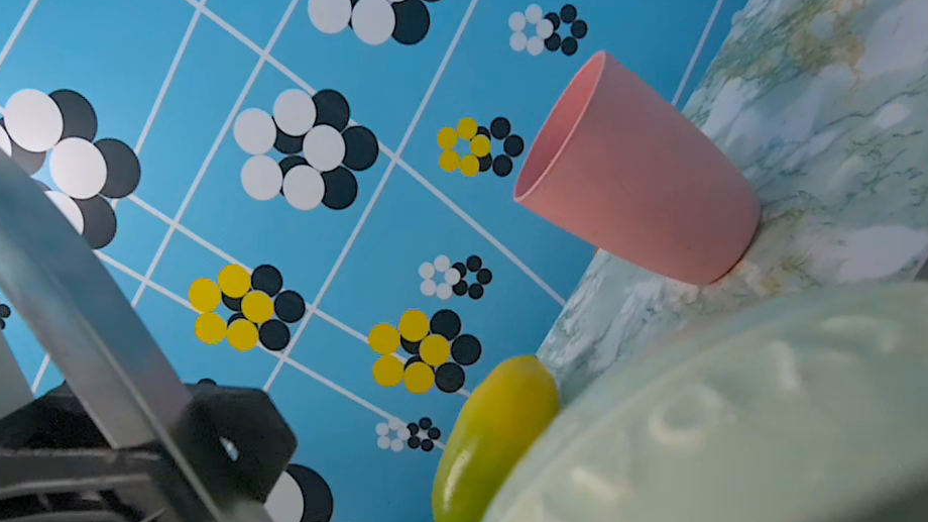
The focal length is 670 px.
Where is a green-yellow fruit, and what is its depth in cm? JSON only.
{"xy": [512, 404], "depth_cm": 41.4}
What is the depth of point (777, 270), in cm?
29.8
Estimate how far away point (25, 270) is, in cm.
12.5
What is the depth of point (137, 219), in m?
0.598
